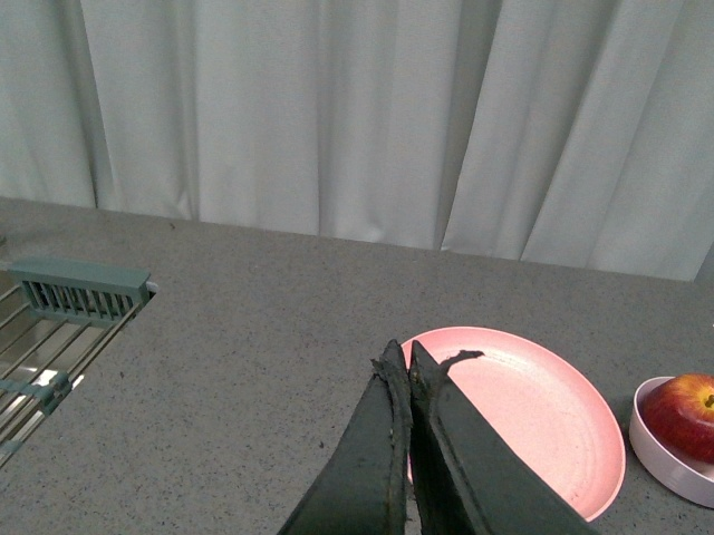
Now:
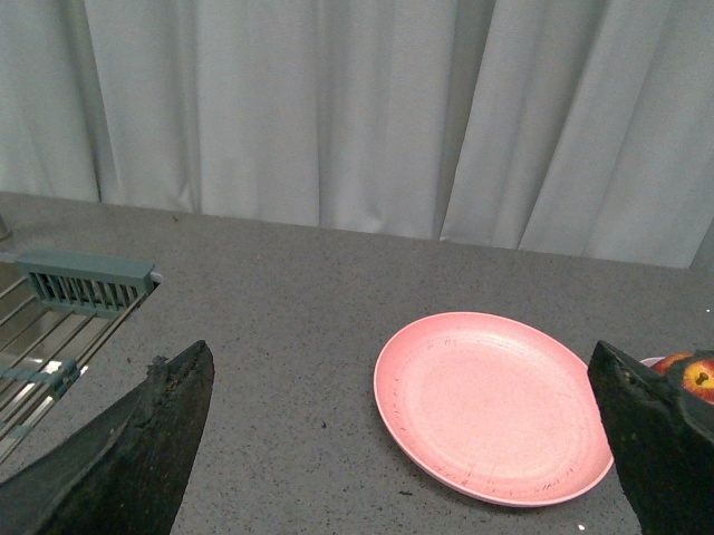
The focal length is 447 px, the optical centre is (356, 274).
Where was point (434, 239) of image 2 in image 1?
[435, 249]
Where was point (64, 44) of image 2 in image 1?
[61, 48]
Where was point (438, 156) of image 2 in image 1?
[441, 166]
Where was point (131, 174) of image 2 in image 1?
[128, 180]
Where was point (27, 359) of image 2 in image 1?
[21, 367]
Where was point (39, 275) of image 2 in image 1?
[33, 284]
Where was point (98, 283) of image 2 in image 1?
[93, 292]
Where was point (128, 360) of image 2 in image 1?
[121, 374]
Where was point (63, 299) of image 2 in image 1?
[57, 308]
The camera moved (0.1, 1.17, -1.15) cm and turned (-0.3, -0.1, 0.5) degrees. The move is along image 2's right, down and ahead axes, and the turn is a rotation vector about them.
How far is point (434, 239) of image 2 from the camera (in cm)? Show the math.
In image 1: (435, 249)
Lens distortion: small
Corrected for the turn = (435, 249) rotated by (0.3, 0.1, -0.5) degrees = (436, 246)
Shift in y = 246 - 239 = 7 px, too small to triangulate
Depth: about 72.9 cm
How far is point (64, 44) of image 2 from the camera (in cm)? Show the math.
In image 1: (61, 48)
Lens distortion: small
Corrected for the turn = (61, 48) rotated by (0.3, 0.1, -0.5) degrees = (59, 48)
Shift in x = 59 - 64 = -5 px, too small to triangulate
Depth: about 64.8 cm
